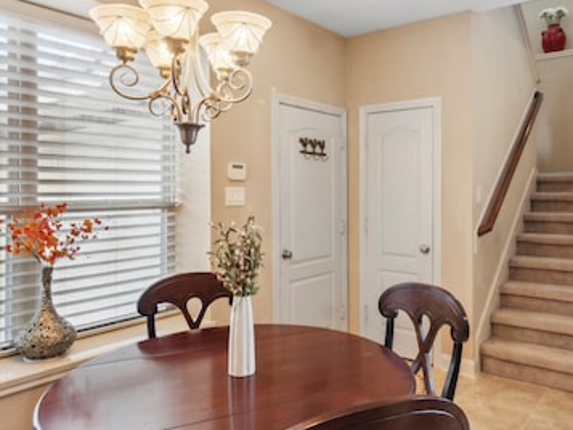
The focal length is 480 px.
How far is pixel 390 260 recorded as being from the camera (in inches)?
150

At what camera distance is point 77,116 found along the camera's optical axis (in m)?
2.51

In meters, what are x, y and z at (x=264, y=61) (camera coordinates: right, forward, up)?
(-0.15, 3.21, 1.05)

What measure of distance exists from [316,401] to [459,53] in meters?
2.88

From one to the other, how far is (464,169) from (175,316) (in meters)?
2.22

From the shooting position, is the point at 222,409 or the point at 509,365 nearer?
the point at 222,409

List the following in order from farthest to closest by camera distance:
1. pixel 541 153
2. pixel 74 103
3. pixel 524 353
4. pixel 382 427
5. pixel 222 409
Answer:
1. pixel 541 153
2. pixel 524 353
3. pixel 74 103
4. pixel 222 409
5. pixel 382 427

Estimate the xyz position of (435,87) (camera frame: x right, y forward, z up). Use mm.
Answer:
(1135, 3495, 970)

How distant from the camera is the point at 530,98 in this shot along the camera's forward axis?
4.62 meters

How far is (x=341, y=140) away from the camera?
3918 millimetres

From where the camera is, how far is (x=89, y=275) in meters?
2.59

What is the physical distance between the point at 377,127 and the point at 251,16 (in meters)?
2.36

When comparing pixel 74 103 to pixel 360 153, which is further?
pixel 360 153

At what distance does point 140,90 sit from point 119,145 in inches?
13.7

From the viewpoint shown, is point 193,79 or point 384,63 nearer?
point 193,79

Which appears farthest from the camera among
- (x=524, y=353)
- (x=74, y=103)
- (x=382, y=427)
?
(x=524, y=353)

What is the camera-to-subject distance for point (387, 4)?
3.21 meters

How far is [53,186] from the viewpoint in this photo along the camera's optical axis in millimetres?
2434

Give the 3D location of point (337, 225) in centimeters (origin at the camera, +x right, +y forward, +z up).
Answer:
(43, 391, -8)

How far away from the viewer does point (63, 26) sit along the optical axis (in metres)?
2.42

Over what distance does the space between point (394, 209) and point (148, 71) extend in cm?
208

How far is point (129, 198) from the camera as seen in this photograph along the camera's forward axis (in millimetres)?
2748

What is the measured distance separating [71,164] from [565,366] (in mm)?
3268
